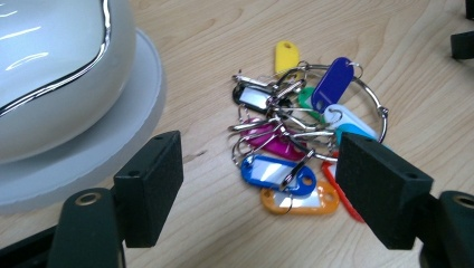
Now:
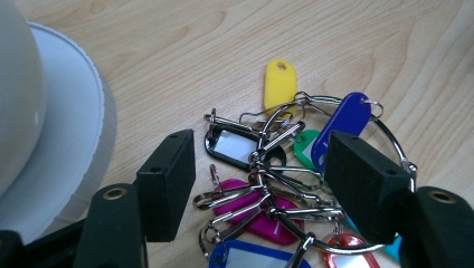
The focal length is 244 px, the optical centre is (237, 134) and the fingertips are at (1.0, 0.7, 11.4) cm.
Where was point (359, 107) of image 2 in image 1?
[344, 69]
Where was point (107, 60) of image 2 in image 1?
[156, 41]
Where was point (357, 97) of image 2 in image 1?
[342, 61]
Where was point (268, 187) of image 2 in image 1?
[281, 120]
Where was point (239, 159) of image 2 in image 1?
[258, 106]
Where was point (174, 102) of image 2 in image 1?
[208, 69]
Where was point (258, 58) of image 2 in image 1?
[270, 41]
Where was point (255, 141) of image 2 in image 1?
[269, 94]
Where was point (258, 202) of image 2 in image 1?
[274, 130]
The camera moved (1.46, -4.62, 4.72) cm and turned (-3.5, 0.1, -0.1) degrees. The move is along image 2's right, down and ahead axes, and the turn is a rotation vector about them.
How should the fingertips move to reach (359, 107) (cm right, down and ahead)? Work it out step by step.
In image 1: (344, 69)
Lens distortion: small
Corrected for the turn = (344, 69) rotated by (3.5, -0.1, 0.1) degrees = (346, 53)
Parallax in y = 53 - 107 = -54 px
Pixels from centre = 53 - 134 = -81 px
Depth = (focal length × move down - pixels from centre × move ahead) / parallax = (244 × (-4.62) - (-81) × 4.72) / (-54) = (-1127.28 - (-382.32)) / (-54) = -744.96 / (-54) = 13.8 cm
Right of the camera = (x - centre x) × depth / focal length = (359 - 237) × 13.8 / 244 = 6.9 cm
Down from the camera = (y - centre y) × depth / focal length = (107 - 134) × 13.8 / 244 = -1.5 cm
Offset = (right, down, depth) - fingertips = (6.9, -1.5, 13.8) - (1.0, 0.7, 11.4) = (5.9, -2.2, 2.4) cm
Between the fingers? no
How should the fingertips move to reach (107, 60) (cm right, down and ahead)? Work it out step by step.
In image 1: (156, 41)
Lens distortion: small
Corrected for the turn = (156, 41) rotated by (3.5, -0.1, 0.1) degrees = (154, 23)
Parallax in x = 154 - 107 = 47 px
Pixels from centre = 154 - 237 = -83 px
Depth = (focal length × move right - pixels from centre × move ahead) / parallax = (244 × 1.46 - (-83) × 4.72) / 47 = (356.24 - (-391.76)) / 47 = 748 / 47 = 15.9 cm
Right of the camera = (x - centre x) × depth / focal length = (107 - 237) × 15.9 / 244 = -8.5 cm
Down from the camera = (y - centre y) × depth / focal length = (60 - 134) × 15.9 / 244 = -4.8 cm
Offset = (right, down, depth) - fingertips = (-8.5, -4.8, 15.9) - (1.0, 0.7, 11.4) = (-9.5, -5.5, 4.5) cm
Between the fingers? no
